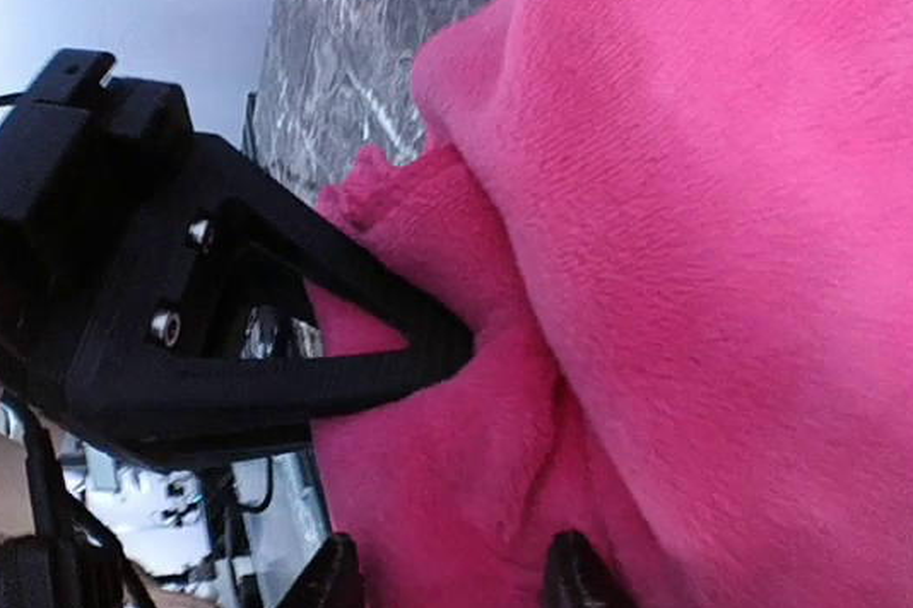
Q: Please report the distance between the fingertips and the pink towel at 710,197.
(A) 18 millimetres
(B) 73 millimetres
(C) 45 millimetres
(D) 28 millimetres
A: (B)
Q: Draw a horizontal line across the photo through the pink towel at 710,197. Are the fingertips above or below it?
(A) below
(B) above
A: (A)
